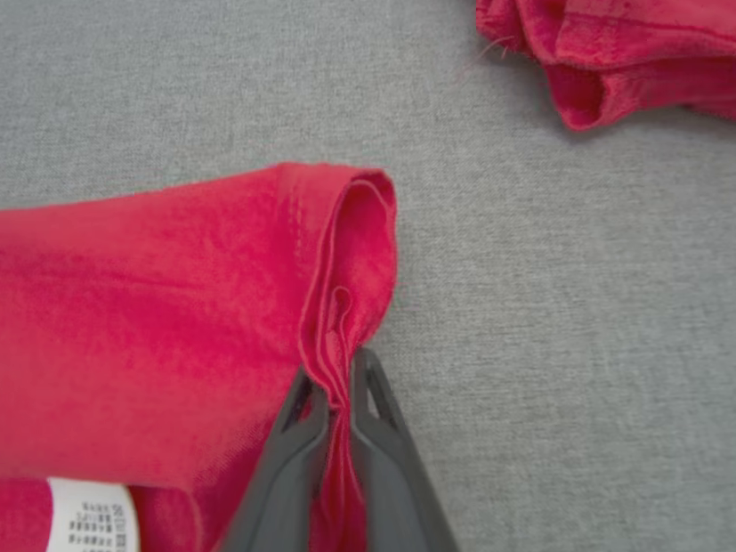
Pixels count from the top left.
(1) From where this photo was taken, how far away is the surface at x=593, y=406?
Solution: roughly 12.1 cm
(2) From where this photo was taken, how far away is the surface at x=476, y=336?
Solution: roughly 12.9 cm
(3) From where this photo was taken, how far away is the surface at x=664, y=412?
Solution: roughly 12.1 cm
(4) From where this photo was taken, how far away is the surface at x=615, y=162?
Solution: roughly 15.9 cm
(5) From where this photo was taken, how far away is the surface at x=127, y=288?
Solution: roughly 11.4 cm
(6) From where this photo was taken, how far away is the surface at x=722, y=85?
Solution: roughly 15.3 cm
